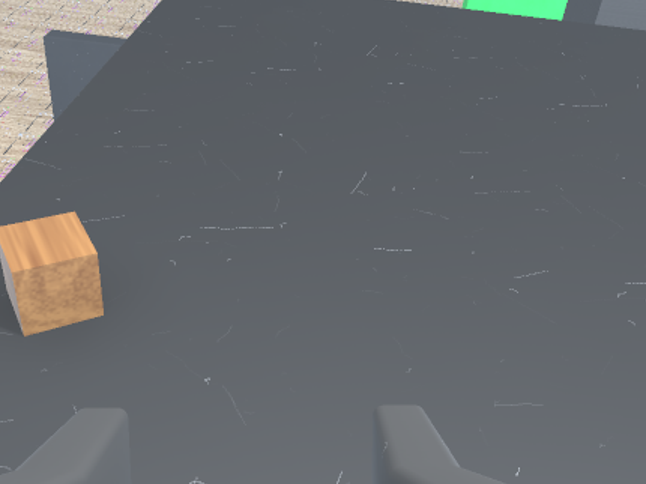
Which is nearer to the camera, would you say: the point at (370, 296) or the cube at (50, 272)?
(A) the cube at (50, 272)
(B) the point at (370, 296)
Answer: (A)
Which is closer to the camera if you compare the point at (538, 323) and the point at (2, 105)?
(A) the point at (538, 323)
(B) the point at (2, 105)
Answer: (A)
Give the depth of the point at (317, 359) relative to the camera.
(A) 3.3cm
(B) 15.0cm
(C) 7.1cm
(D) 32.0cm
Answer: (D)
